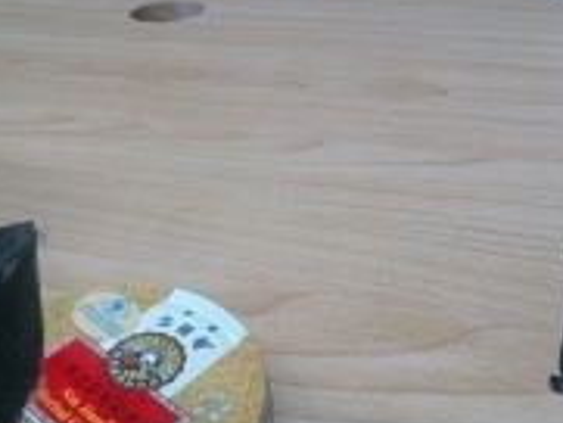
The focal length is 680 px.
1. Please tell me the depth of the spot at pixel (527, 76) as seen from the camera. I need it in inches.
That's 13.4 inches.
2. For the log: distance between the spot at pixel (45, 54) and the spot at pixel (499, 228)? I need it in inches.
About 11.0 inches, straight-line.
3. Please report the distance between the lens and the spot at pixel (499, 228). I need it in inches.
Its depth is about 9.1 inches.
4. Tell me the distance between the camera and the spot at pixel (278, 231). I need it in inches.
9.1 inches.
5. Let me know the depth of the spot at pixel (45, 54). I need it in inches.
The depth is 15.3 inches.
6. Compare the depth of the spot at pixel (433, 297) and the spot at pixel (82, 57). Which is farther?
The spot at pixel (82, 57) sits farther back.
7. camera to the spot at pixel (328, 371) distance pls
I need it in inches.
About 7.0 inches.
